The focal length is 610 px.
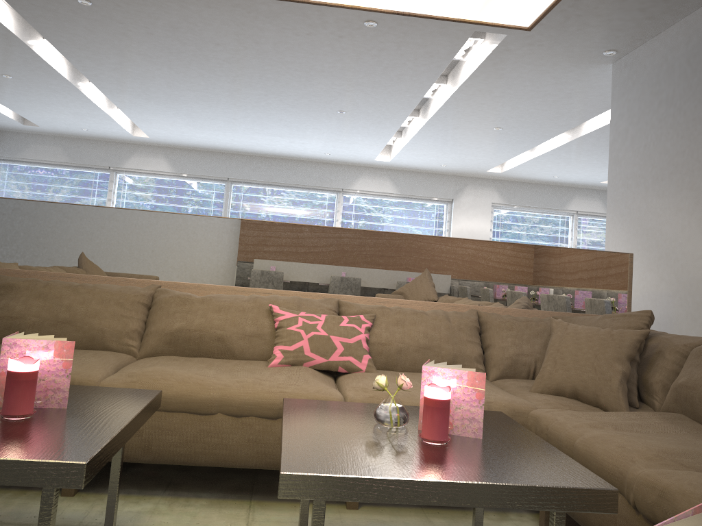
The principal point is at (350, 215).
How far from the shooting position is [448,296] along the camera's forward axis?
9.67 ft

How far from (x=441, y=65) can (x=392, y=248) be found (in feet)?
7.81

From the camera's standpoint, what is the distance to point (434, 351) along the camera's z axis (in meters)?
2.55

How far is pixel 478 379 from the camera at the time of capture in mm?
1496

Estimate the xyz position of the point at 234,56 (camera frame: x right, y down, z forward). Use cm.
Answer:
(-96, -131, 501)

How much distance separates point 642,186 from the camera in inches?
156

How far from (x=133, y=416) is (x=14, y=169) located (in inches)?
357

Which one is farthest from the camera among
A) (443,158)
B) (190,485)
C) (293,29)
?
(443,158)

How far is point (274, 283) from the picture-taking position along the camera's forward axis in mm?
2867

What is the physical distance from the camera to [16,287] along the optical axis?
2.49 metres

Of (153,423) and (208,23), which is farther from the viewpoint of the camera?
(208,23)

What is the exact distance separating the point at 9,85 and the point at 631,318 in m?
6.55

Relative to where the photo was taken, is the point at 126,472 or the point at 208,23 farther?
the point at 208,23

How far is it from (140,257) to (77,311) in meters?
0.44

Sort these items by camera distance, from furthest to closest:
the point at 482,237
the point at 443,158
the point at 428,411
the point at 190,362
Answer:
1. the point at 482,237
2. the point at 443,158
3. the point at 190,362
4. the point at 428,411

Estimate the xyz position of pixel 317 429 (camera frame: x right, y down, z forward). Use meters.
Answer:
(-0.08, 0.51, 1.44)

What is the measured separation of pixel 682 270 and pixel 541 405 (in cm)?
186

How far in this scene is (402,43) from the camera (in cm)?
445

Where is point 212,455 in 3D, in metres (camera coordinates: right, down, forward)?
(-0.45, 0.78, 1.96)

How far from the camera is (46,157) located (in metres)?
9.07

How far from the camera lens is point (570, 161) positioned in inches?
315

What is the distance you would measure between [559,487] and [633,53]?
3.80 meters

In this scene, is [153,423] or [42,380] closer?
[42,380]
